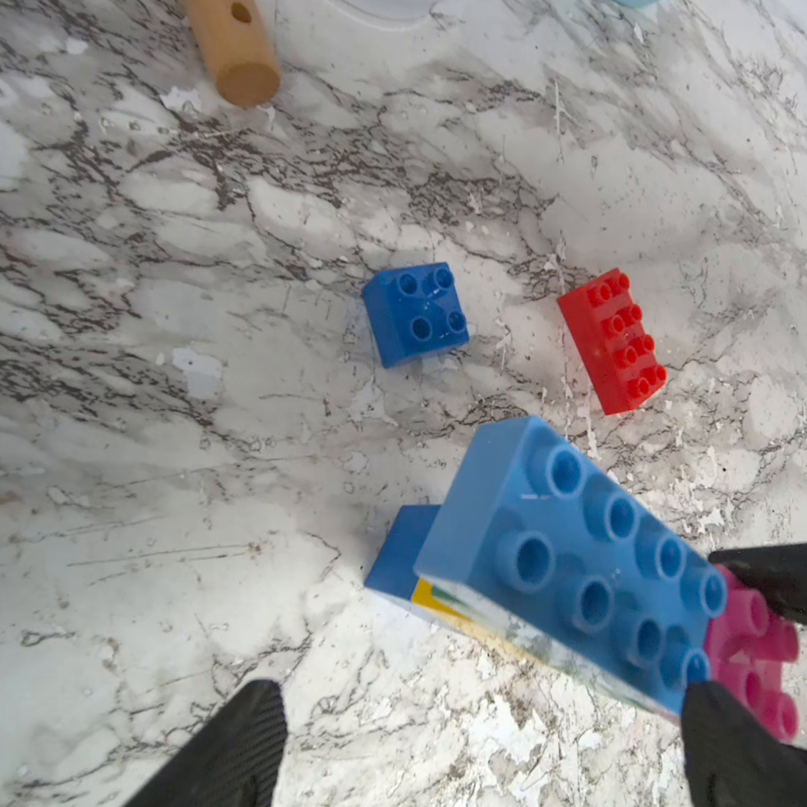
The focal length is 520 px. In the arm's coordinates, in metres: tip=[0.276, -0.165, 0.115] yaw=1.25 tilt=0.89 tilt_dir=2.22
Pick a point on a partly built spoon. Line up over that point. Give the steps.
Partly built spoon: at (572, 555)
Going straight down, the gripper lands at: (307, 625)
Offset right in the image ≈ 0.008 m
Offset up in the image ≈ 0.025 m
Image right, in the arm's axes = (cos(yaw), sin(yaw)) = (cos(1.25), sin(1.25)) = (0.315, 0.949)
Image up, in the arm's axes = (-sin(yaw), cos(yaw)) = (-0.949, 0.315)
Move = offset right × image right + offset up × image up = 0.008 × (0.315, 0.949) + 0.025 × (-0.949, 0.315) = (-0.021, 0.015) m
Target = tip + move = (0.276, -0.165) + (-0.021, 0.015) = (0.255, -0.150) m
Distance to move = √((-0.021)² + 0.015²) = 0.026 m
Lined up before moving (within 0.02 m)? 0.026 ≥ 0.02, so no
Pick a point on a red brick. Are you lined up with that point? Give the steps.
Red brick: at (613, 341)
Going straight down, the gripper lands at: (307, 625)
Offset right in the image ≈ 0.138 m
Offset up in the image ≈ 0.118 m
Image right, in the arm's axes = (cos(yaw), sin(yaw)) = (cos(1.25), sin(1.25)) = (0.315, 0.949)
Image up, in the arm's axes = (-sin(yaw), cos(yaw)) = (-0.949, 0.315)
Move = offset right × image right + offset up × image up = 0.138 × (0.315, 0.949) + 0.118 × (-0.949, 0.315) = (-0.069, 0.168) m
Target = tip + move = (0.276, -0.165) + (-0.069, 0.168) = (0.207, 0.003) m
Distance to move = √((-0.069)² + 0.168²) = 0.182 m
Lined up (within 0.02 m)? 0.182 ≥ 0.02, so no
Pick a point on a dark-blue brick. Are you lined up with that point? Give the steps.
Dark-blue brick: at (417, 313)
Going straight down, the gripper lands at: (307, 625)
Offset right in the image ≈ 0.028 m
Offset up in the image ≈ 0.106 m
Image right, in the arm's axes = (cos(yaw), sin(yaw)) = (cos(1.25), sin(1.25)) = (0.315, 0.949)
Image up, in the arm's axes = (-sin(yaw), cos(yaw)) = (-0.949, 0.315)
Move = offset right × image right + offset up × image up = 0.028 × (0.315, 0.949) + 0.106 × (-0.949, 0.315) = (-0.092, 0.060) m
Target = tip + move = (0.276, -0.165) + (-0.092, 0.060) = (0.184, -0.105) m
Distance to move = √((-0.092)² + 0.060²) = 0.110 m
Lined up (within 0.02 m)? 0.110 ≥ 0.02, so no
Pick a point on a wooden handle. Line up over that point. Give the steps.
Wooden handle: at (224, 27)
Going straight down, the gripper lands at: (307, 625)
Offset right in the image ≈ -0.049 m
Offset up in the image ≈ 0.176 m
Image right, in the arm's axes = (cos(yaw), sin(yaw)) = (cos(1.25), sin(1.25)) = (0.315, 0.949)
Image up, in the arm's axes = (-sin(yaw), cos(yaw)) = (-0.949, 0.315)
Move = offset right × image right + offset up × image up = -0.049 × (0.315, 0.949) + 0.176 × (-0.949, 0.315) = (-0.182, 0.009) m
Target = tip + move = (0.276, -0.165) + (-0.182, 0.009) = (0.094, -0.156) m
Distance to move = √((-0.182)² + 0.009²) = 0.182 m
Lined up before moving (within 0.02 m)? 0.182 ≥ 0.02, so no
